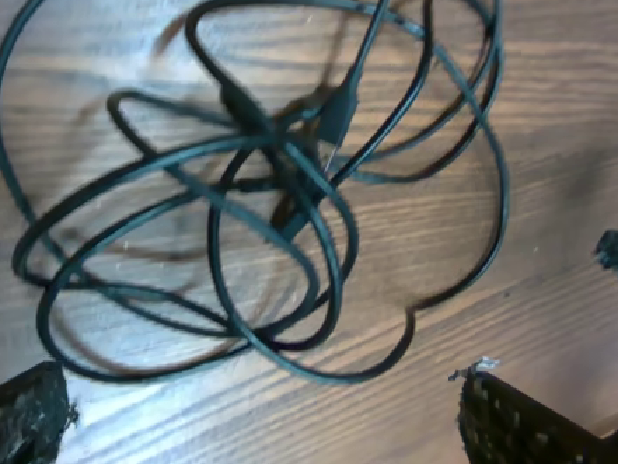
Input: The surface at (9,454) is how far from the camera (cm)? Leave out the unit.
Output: 7
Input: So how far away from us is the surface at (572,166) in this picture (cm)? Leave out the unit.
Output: 34
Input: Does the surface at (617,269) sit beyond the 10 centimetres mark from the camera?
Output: yes
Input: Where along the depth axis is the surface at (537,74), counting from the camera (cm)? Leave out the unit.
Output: 30
